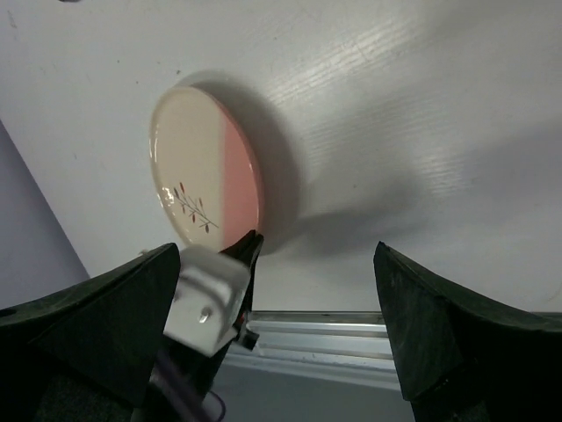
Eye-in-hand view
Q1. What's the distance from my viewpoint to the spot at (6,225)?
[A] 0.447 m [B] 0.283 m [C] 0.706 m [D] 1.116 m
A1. C

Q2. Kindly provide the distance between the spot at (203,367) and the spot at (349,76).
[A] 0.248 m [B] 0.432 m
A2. A

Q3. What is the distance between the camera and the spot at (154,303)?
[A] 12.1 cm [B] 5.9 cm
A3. A

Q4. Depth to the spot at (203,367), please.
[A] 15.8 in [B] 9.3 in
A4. B

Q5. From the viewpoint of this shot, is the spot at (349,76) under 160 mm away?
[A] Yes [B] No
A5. B

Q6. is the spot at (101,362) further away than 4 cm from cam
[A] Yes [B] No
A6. A

